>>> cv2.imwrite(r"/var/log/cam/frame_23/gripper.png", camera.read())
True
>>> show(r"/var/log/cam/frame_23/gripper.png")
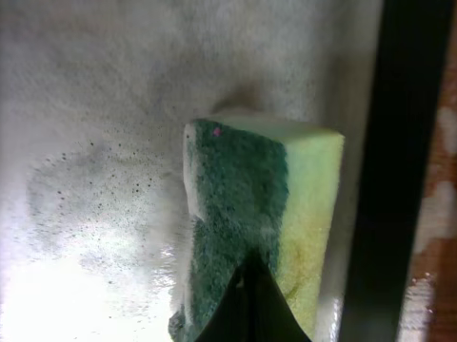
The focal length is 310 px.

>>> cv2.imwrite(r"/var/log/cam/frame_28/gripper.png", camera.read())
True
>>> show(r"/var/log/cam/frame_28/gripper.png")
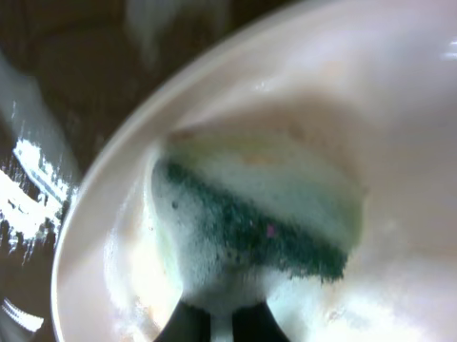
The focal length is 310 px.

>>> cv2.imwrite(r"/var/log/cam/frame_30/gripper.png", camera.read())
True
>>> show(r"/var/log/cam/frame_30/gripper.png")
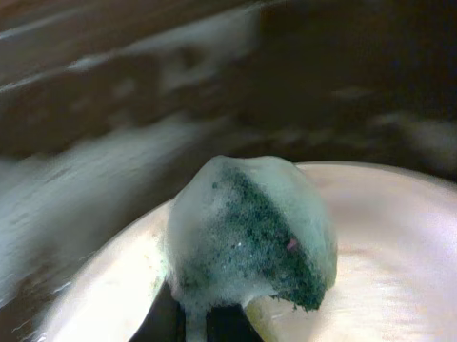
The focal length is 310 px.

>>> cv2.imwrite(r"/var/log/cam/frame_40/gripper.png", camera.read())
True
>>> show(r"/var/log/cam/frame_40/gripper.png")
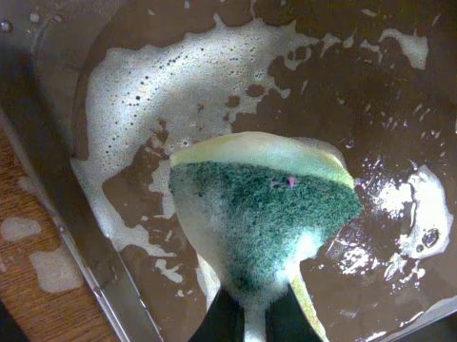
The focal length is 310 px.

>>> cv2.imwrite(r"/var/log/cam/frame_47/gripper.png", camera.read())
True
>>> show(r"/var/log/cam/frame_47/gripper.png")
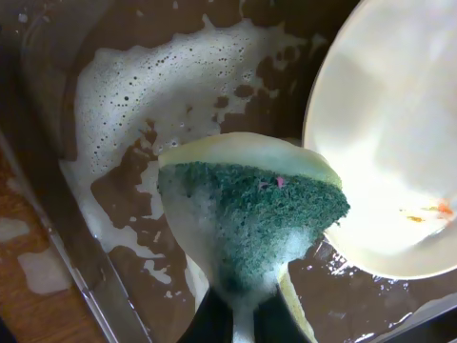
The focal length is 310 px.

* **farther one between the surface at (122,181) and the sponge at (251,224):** The surface at (122,181)
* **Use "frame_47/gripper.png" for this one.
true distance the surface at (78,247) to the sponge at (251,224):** 12.1 centimetres
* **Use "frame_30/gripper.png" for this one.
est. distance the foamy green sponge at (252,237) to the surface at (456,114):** 9.1 centimetres
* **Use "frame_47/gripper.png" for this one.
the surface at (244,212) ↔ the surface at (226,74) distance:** 10.0 centimetres
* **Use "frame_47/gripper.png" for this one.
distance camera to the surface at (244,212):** 7.4 centimetres
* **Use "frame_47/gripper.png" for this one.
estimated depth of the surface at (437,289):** 23.1 centimetres
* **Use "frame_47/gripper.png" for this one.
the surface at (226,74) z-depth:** 15.6 centimetres
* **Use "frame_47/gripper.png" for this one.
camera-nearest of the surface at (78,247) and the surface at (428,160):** The surface at (78,247)
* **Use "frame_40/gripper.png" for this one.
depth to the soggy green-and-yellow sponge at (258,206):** 7.7 centimetres
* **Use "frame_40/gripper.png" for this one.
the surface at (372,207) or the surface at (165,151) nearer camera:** The surface at (165,151)
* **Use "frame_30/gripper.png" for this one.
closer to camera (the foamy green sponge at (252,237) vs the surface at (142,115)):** The foamy green sponge at (252,237)
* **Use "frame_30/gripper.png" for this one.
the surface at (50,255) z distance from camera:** 10.9 centimetres
